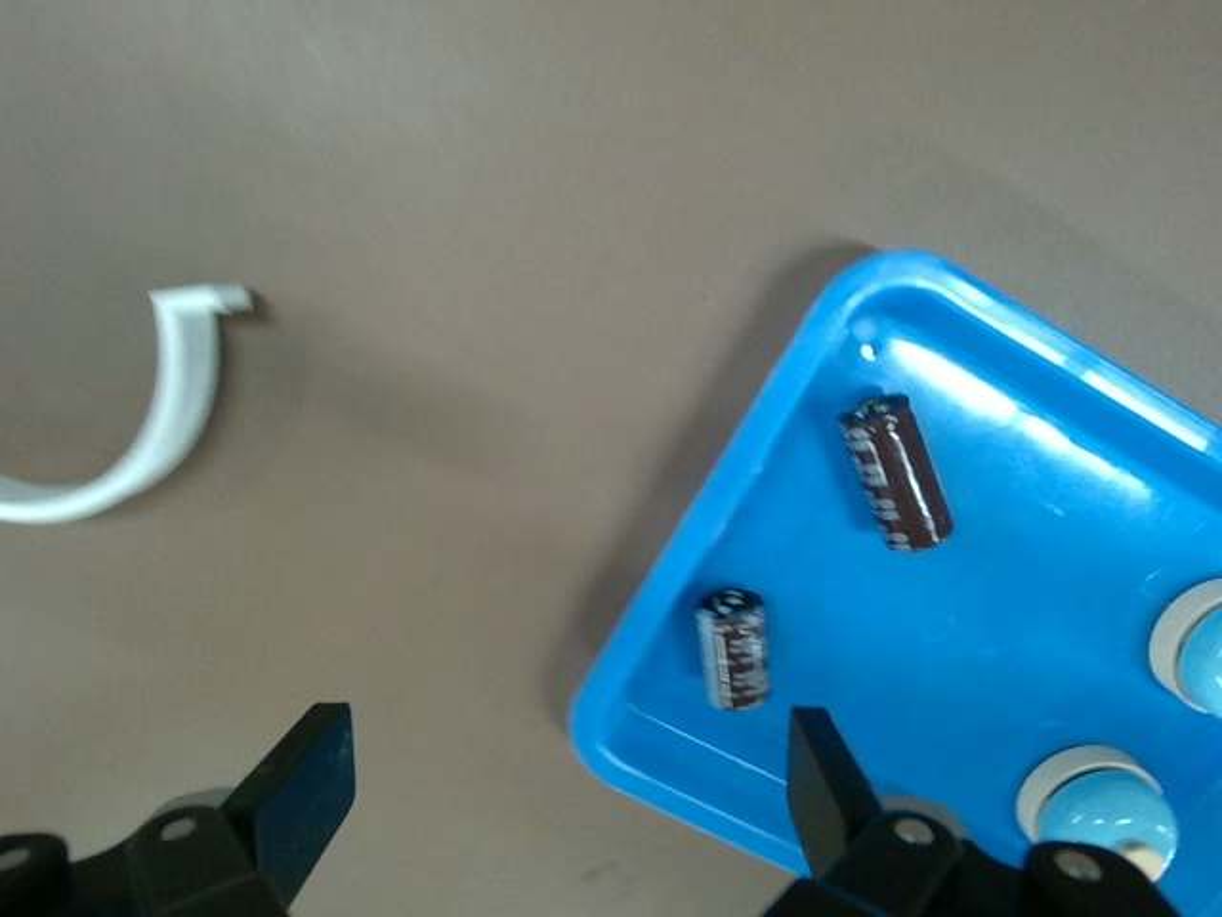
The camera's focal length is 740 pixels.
Prompt: If the photo is rotated 180 degrees, on which side of the dark brown capacitor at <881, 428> does the white curved clip appear, left or right?
Response: right

Prompt: Suppose two copies of the tray at <982, 654> slid sideways at the same speed in opposite directions. Which way, right or left, is the one that exits the photo last going?
Response: left

Prompt: If the photo were cut vertically halfway between the white curved clip and the dark brown capacitor, would the dark brown capacitor be on the right or left piece?
Response: right

